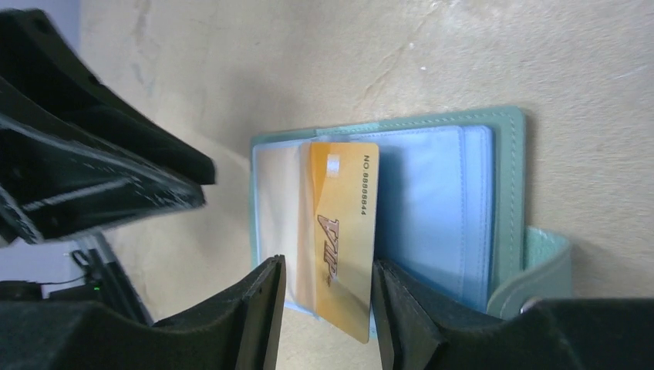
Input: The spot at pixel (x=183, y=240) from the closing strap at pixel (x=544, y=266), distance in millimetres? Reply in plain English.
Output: roughly 293 millimetres
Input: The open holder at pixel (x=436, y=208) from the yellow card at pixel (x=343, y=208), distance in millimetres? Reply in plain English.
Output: roughly 40 millimetres
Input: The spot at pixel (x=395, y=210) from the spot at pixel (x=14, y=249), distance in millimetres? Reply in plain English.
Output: roughly 810 millimetres
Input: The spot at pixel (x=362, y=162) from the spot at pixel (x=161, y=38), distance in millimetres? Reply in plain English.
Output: roughly 284 millimetres
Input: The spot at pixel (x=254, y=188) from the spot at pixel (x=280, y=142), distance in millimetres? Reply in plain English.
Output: roughly 39 millimetres
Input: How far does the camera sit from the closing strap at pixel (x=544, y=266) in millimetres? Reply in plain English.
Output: Somewhere near 106 millimetres.
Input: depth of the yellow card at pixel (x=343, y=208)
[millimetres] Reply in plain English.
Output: It's 149 millimetres away.
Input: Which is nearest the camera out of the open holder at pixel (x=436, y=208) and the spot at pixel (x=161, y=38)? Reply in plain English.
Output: It's the open holder at pixel (x=436, y=208).
